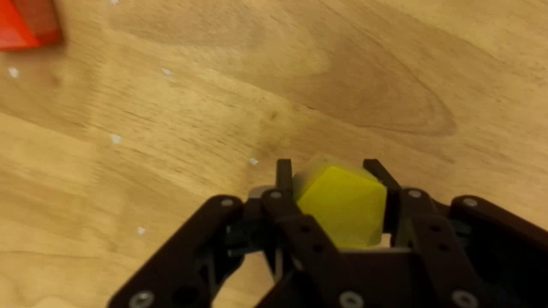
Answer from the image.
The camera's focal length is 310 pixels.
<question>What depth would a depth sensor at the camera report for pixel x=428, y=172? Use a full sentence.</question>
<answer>The camera is separated from pixel x=428, y=172 by 9.4 inches.</answer>
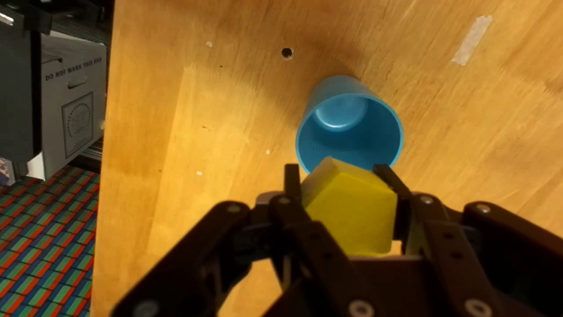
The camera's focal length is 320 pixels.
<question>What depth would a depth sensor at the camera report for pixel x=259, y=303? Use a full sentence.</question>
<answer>The camera is separated from pixel x=259, y=303 by 18.4 inches.</answer>
